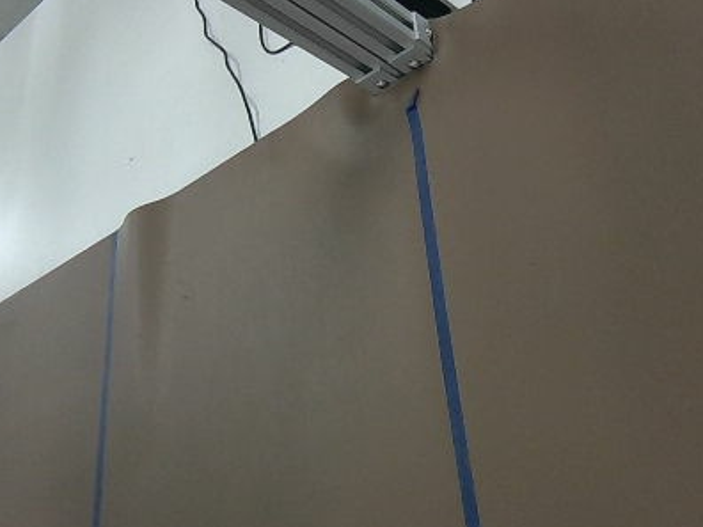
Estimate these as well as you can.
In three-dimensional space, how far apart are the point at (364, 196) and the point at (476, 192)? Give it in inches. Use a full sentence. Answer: The segment joining the point at (364, 196) and the point at (476, 192) has a length of 4.2 inches.
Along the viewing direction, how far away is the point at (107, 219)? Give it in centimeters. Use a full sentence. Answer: In camera coordinates, the point at (107, 219) has a depth of 112.0 centimeters.
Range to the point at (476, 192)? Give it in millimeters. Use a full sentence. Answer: Seen from the camera, the point at (476, 192) lies at a depth of 545 millimeters.
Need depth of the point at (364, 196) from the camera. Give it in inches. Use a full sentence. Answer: Along the camera's viewing axis, the point at (364, 196) is 24.5 inches out.
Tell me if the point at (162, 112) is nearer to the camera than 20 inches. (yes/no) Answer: No.
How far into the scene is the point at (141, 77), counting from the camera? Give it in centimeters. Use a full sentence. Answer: The range from the camera to the point at (141, 77) is 116.5 centimeters.
